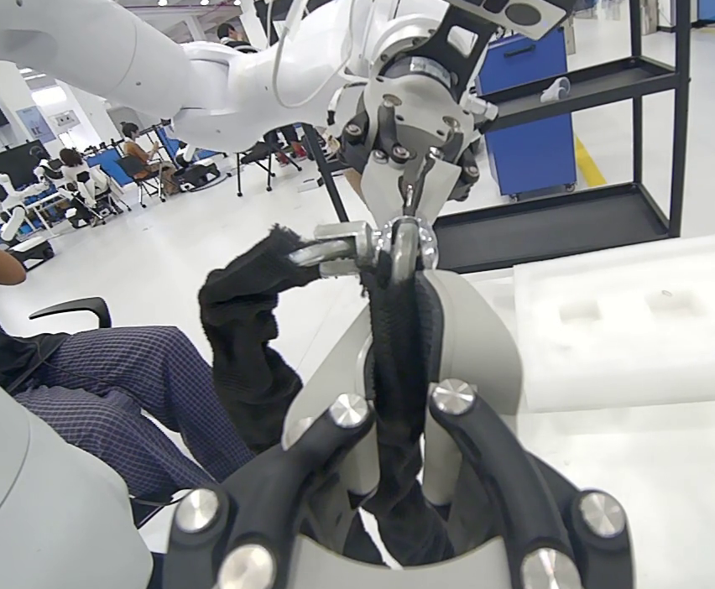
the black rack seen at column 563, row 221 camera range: 0.97 m
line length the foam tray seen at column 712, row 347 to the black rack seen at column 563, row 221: 0.74 m
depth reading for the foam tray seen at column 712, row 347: 0.30 m
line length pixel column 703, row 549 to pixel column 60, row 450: 0.50 m
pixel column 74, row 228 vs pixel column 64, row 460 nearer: Pixel column 64, row 460
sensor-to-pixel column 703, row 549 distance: 0.23 m
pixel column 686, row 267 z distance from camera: 0.39 m
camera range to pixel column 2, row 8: 0.29 m
